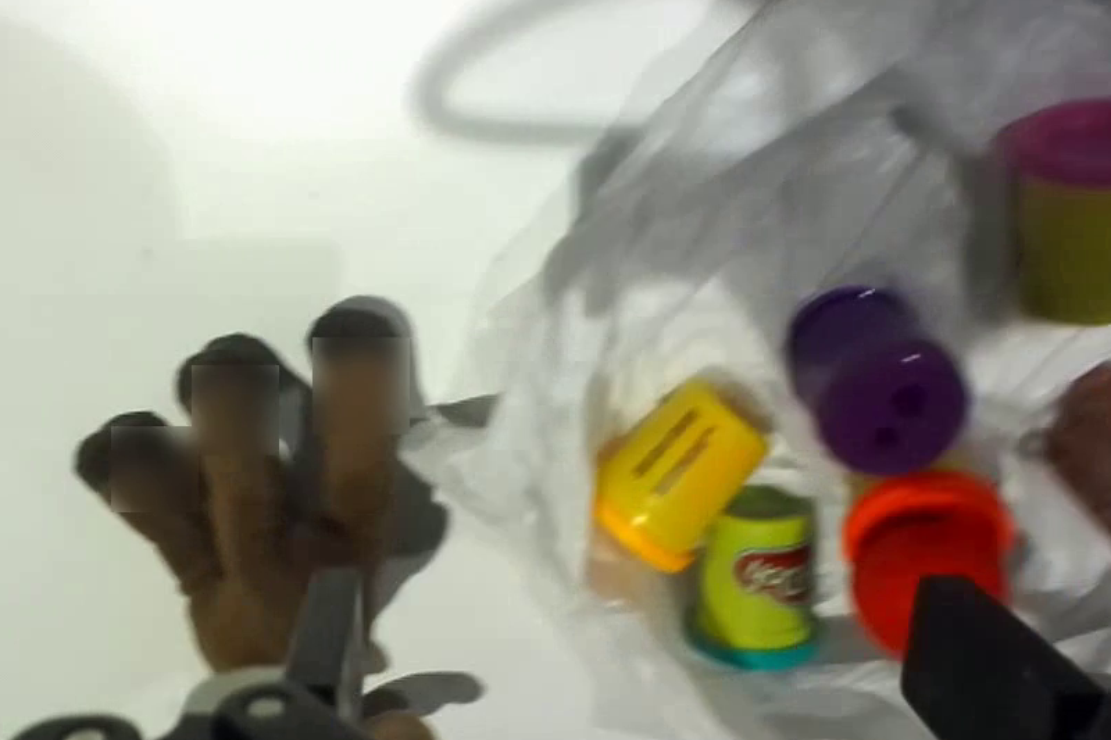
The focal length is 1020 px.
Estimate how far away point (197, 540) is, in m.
0.374
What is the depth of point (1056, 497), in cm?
37.4
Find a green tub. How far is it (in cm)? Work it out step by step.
Position in the image: (756, 581)
Edges: (696, 577), (815, 577)
Size in pixels = 815 - 696 = 119 px
Real size ≈ 4.2 cm
Distance from the camera = focal length * real size / size in pixels = 1020 * 4.2 / 119 = 36.0 cm
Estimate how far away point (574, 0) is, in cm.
31.4
